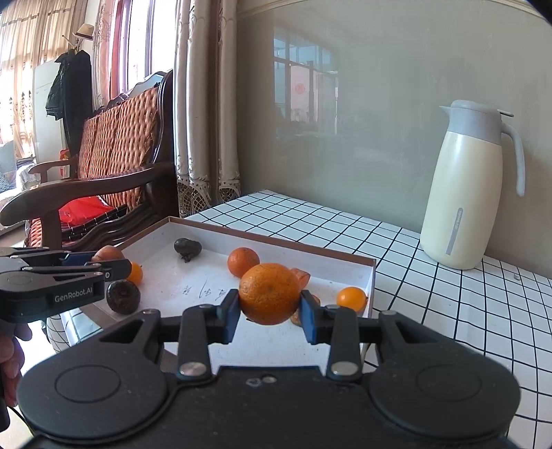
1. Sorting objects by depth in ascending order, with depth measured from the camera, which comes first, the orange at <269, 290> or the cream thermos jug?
the orange
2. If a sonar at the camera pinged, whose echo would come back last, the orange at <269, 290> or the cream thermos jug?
the cream thermos jug
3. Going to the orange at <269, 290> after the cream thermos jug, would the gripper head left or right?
left
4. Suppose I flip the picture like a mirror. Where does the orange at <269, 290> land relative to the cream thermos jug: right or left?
right
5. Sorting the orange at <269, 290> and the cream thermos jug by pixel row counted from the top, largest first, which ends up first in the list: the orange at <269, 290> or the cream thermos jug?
the orange
